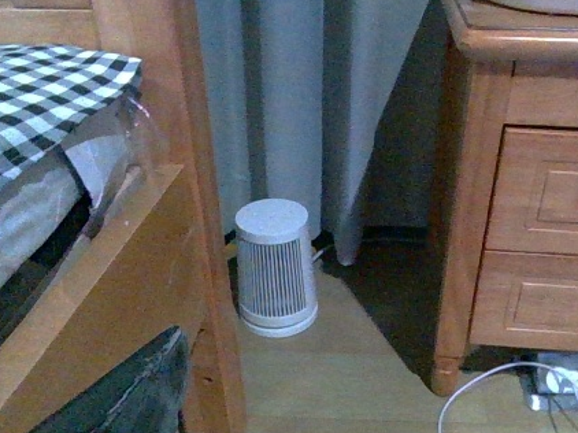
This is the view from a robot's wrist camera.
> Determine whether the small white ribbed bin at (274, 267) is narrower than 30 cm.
yes
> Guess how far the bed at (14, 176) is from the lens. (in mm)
That's 287 mm.
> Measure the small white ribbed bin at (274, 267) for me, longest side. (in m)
I'd put the small white ribbed bin at (274, 267) at 0.236 m.
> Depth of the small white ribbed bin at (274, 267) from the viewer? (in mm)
The depth is 865 mm.
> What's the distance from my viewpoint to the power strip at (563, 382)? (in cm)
Around 79.3 cm.
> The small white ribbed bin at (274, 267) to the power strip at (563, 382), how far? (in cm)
Somewhere around 46.7 cm.
